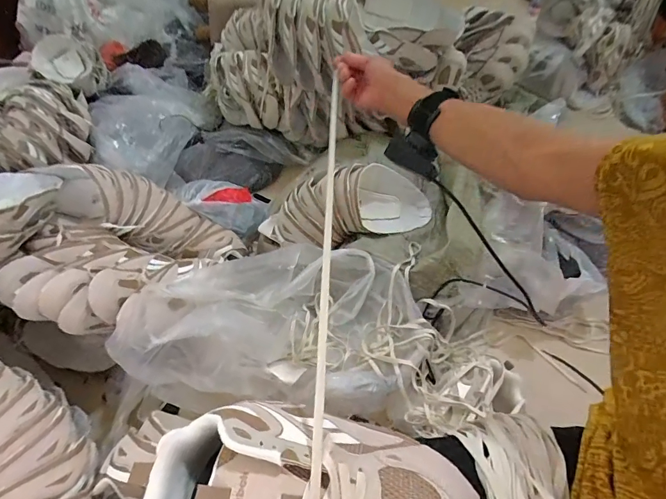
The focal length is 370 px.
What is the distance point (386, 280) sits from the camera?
79.9 centimetres

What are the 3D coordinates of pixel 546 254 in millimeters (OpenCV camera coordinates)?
(469, 11, 812)

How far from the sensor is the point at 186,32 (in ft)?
4.808

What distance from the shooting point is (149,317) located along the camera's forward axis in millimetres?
606

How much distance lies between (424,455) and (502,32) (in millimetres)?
1320

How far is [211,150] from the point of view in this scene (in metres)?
1.065

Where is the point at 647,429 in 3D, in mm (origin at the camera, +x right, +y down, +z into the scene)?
(214, 122, 251)

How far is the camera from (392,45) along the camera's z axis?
3.142 ft

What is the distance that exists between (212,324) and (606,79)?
1.761m

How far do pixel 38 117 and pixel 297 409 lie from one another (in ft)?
3.423

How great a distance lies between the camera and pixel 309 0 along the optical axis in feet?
2.889

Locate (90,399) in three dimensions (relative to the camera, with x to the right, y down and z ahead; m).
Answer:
(-0.483, 0.299, 0.738)

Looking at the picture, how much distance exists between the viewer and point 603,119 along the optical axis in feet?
4.678

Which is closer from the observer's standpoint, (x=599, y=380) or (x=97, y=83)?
(x=599, y=380)

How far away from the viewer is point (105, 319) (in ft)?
2.083

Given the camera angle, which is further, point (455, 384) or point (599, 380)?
point (599, 380)

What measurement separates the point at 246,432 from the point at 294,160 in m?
0.960

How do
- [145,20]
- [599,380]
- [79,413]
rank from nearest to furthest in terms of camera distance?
[79,413]
[599,380]
[145,20]

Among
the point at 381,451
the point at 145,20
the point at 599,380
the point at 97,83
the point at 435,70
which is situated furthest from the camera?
the point at 145,20

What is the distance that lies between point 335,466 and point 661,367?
0.805ft

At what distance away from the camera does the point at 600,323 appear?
0.817m

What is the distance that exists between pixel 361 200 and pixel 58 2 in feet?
4.958

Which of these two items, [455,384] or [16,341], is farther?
[16,341]
